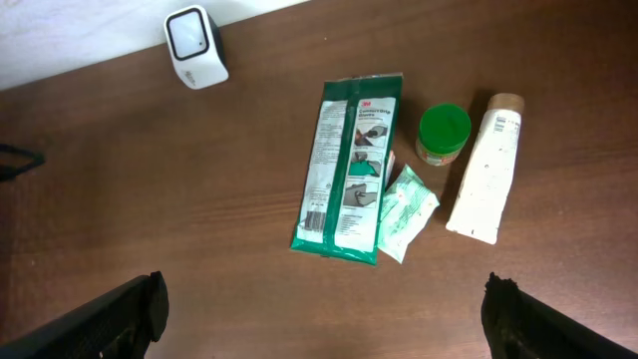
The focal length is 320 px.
The lateral move that lines the hand up with the white tube at (475, 218) is 0.219 m right.
To be level with the white tube at (475, 218), the gripper must still advance 0.316 m.
Compared with the jaws, the green-lidded jar at (446, 125) is off to the right.
The axial distance from the jaws to the packet at (337, 220) is 0.350 m.
Taken left-right from the claw, the packet at (337, 220) is located 0.030 m right.
